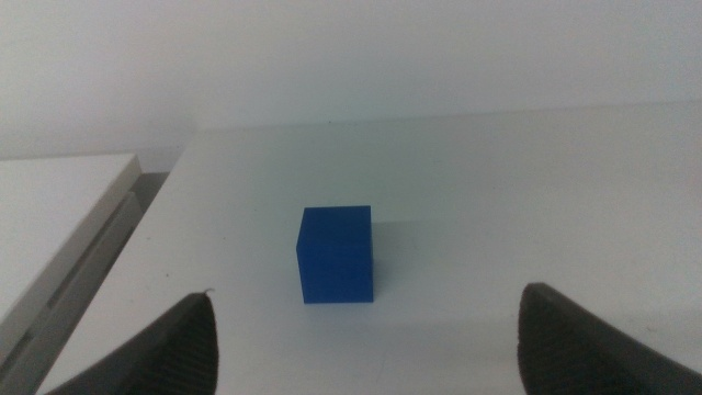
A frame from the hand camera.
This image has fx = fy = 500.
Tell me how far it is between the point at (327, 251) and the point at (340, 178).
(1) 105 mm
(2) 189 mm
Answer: (2) 189 mm
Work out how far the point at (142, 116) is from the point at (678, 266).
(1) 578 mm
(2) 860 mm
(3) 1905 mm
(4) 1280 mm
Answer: (1) 578 mm
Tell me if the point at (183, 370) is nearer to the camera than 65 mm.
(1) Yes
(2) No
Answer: (2) No
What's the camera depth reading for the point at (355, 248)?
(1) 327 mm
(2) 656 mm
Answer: (1) 327 mm
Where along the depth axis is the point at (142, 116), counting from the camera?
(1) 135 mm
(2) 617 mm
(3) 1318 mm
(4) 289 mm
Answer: (2) 617 mm
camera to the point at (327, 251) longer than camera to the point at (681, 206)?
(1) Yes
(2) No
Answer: (2) No
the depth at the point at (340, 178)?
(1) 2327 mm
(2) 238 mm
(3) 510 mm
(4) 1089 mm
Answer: (3) 510 mm
